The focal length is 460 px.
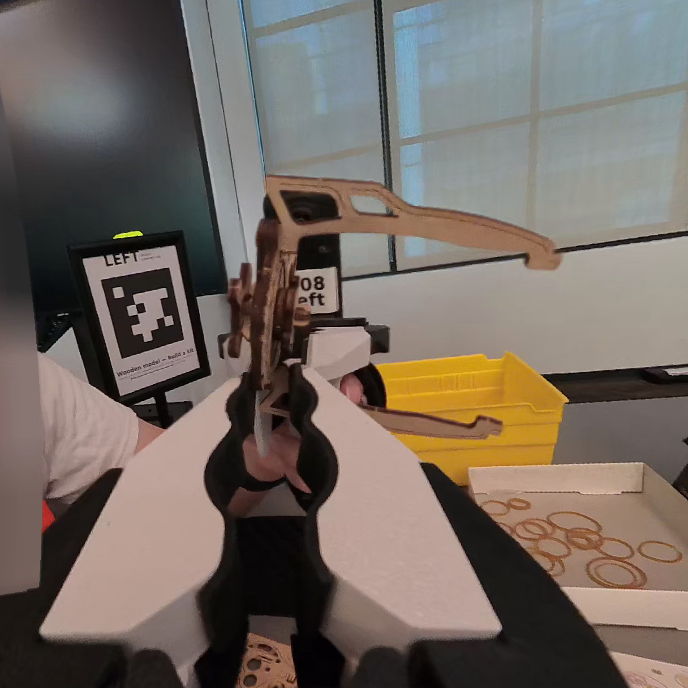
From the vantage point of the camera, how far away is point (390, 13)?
2757mm

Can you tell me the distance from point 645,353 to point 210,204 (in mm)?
2646

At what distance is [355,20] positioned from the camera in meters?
2.77

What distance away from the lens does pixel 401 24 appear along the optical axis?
2.76 m

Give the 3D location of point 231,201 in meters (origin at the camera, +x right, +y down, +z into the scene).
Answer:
(-0.708, -0.832, 2.838)

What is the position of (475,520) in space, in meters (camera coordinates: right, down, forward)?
(0.023, 0.032, 0.082)

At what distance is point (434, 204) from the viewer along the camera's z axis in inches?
115.00

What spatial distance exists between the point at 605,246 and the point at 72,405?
3.05 m

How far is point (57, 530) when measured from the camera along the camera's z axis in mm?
68

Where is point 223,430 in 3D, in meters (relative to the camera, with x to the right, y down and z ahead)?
(-0.028, 0.020, 0.100)

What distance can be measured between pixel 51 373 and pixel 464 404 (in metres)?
0.56

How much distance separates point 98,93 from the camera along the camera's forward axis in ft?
4.52

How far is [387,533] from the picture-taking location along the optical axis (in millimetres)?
77

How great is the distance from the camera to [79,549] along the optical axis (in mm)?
65

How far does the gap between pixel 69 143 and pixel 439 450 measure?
1500 mm

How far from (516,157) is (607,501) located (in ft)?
8.86

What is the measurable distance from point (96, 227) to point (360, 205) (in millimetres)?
1805

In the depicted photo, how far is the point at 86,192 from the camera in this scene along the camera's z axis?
56.60 inches
